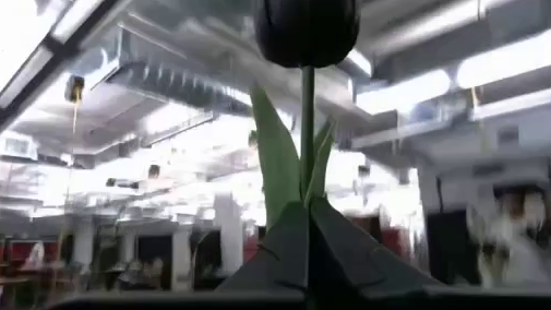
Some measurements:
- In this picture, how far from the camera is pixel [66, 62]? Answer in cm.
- Approximately 185.5 centimetres
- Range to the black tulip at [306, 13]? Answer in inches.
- Approximately 4.1 inches
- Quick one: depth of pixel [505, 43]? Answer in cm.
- Approximately 263.5 centimetres
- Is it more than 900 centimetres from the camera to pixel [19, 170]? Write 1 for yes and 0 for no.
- 0
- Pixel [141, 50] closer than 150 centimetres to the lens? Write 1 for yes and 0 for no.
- 0
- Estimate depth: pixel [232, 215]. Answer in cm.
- Approximately 460.3 centimetres
